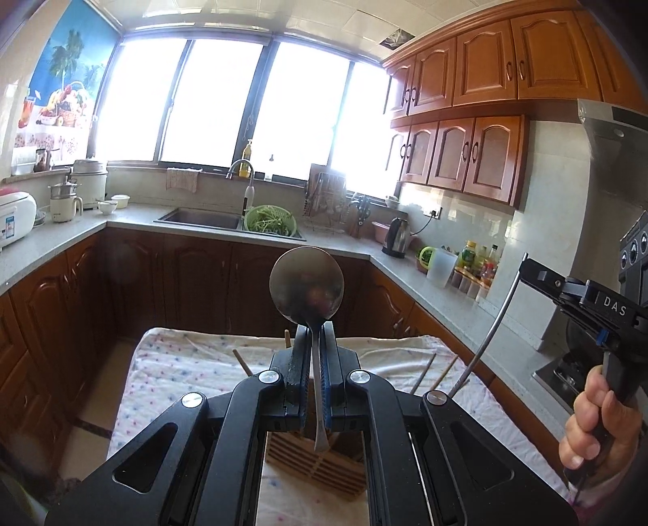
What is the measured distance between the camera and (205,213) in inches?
58.14

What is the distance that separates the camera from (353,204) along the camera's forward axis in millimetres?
1611

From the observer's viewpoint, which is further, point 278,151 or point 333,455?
point 278,151

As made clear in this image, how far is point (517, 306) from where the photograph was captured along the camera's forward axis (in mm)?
725

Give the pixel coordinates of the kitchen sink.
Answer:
[198,219]

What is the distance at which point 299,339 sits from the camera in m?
0.106

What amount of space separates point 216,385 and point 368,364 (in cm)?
33.5

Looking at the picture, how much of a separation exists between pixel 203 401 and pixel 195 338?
0.467 meters

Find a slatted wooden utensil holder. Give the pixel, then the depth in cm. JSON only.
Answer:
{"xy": [316, 465], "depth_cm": 22.8}

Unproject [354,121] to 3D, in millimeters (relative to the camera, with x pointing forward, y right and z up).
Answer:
(1741, 338, 1145)

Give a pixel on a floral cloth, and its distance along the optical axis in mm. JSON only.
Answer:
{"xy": [194, 364], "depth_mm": 417}

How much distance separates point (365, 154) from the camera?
184.9cm

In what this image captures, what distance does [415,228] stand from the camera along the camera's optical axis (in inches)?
69.54

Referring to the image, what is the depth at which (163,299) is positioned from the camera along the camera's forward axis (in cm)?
115.1

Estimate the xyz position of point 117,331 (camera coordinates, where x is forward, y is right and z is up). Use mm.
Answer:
(1143, -1184, -400)

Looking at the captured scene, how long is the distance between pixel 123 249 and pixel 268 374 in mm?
1314

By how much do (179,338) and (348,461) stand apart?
0.405 m

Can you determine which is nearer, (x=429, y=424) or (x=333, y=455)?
(x=429, y=424)

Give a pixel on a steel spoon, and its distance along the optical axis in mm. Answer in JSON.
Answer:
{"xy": [306, 282], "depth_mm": 109}

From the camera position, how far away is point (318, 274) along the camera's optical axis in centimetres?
11.0

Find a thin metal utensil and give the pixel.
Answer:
(491, 335)

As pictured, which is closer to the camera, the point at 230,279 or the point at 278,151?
the point at 230,279
